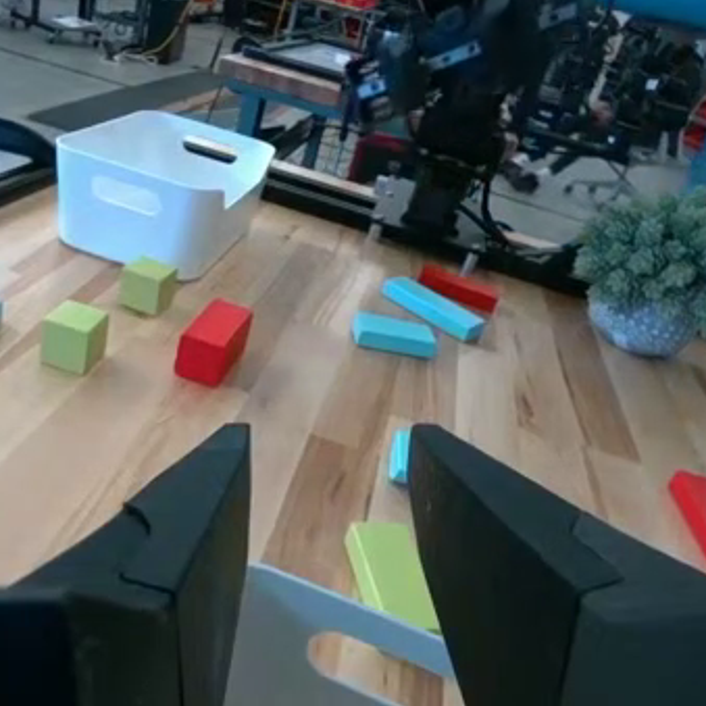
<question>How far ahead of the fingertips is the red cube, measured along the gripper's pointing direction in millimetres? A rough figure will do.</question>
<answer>285 mm</answer>
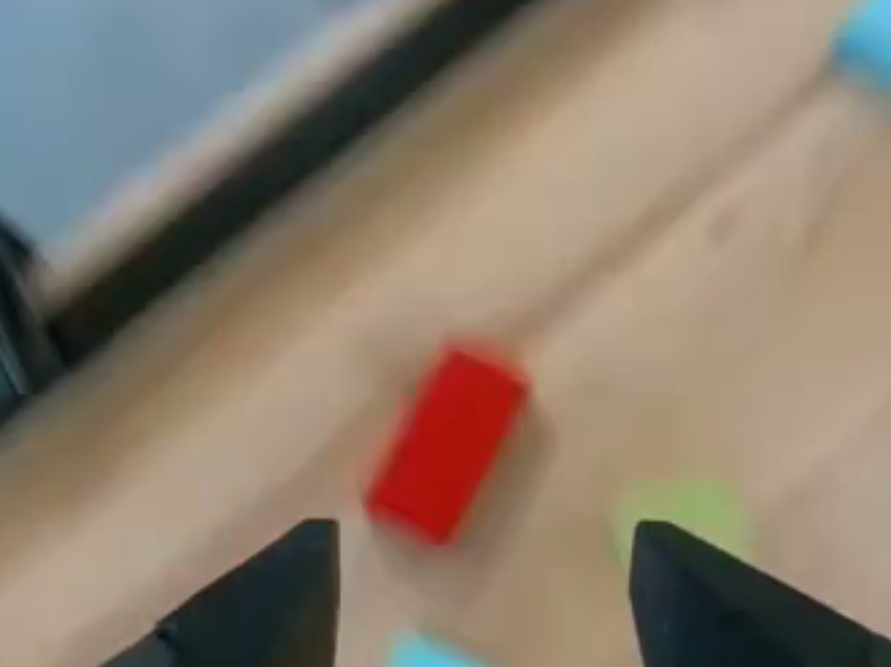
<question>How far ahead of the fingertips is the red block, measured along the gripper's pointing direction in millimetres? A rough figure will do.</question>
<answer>145 mm</answer>
